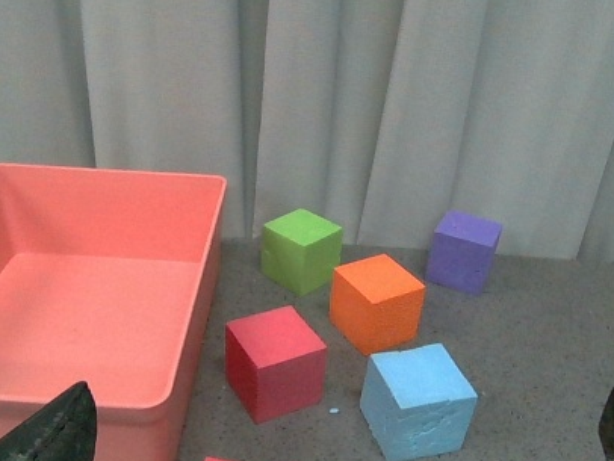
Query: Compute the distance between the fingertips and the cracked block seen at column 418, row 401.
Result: 33.5 centimetres
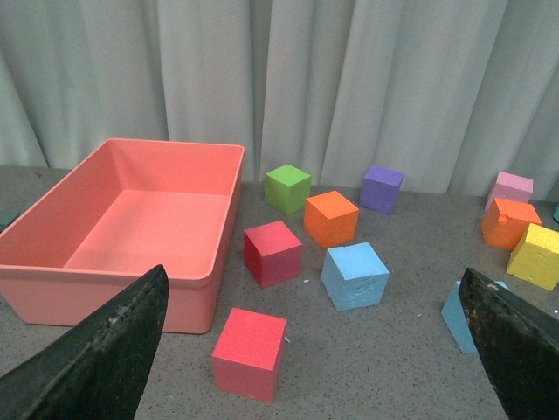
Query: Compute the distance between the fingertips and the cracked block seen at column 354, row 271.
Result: 34.3 centimetres
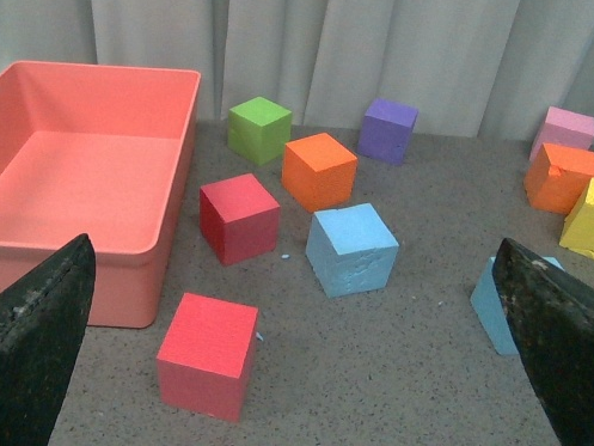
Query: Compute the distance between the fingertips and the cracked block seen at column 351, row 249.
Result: 33.7 centimetres
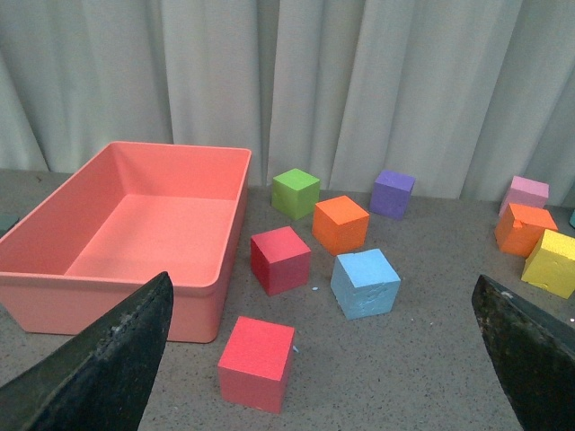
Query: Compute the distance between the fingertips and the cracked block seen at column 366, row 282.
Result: 33.7 centimetres
